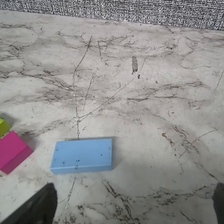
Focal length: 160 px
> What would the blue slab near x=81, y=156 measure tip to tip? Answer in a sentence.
Judging from the image, the blue slab near x=81, y=156 is about 6.1cm long.
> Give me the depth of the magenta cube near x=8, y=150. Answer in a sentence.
The magenta cube near x=8, y=150 sits 16.8cm from the camera.
